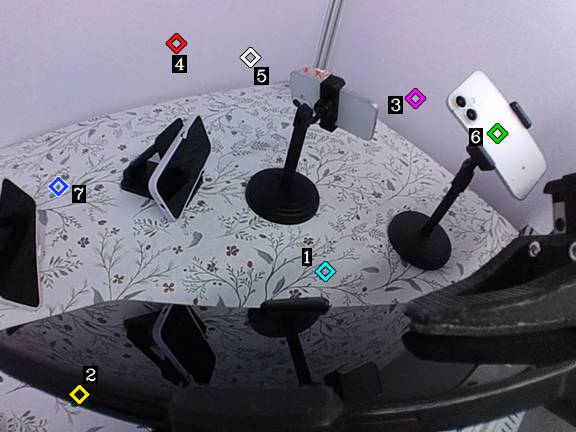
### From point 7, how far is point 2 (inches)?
Roughly 18.2 inches

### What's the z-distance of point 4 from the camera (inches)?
Roughly 22.0 inches

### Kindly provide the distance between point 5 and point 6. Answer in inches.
Roughly 24.5 inches

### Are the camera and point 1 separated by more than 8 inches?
Yes

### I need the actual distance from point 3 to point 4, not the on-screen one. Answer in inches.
Roughly 22.9 inches

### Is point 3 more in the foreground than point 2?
No

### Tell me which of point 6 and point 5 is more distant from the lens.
Point 5

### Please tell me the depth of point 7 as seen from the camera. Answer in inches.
Roughly 15.3 inches

